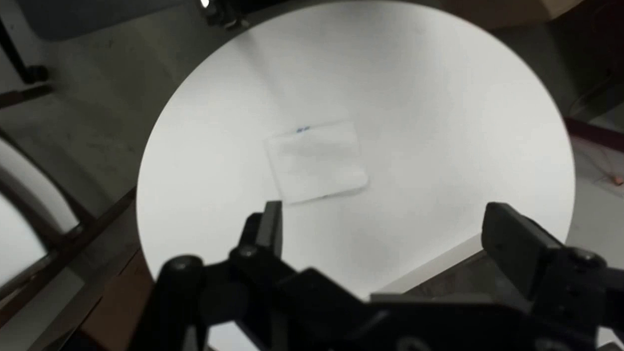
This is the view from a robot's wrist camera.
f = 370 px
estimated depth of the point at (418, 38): 68 cm
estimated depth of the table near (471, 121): 71 cm
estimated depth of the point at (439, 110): 70 cm
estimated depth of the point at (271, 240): 12 cm
